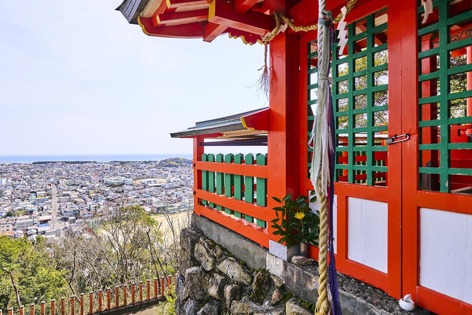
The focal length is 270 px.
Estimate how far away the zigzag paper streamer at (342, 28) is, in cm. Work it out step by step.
Edges: (341, 7), (341, 55)
Real size ≈ 30.3 cm
Size in the image = 55 - 7 = 48 px
Distance = focal length × real size / size in the image = 270 × 30.3 / 48 = 170.4 cm
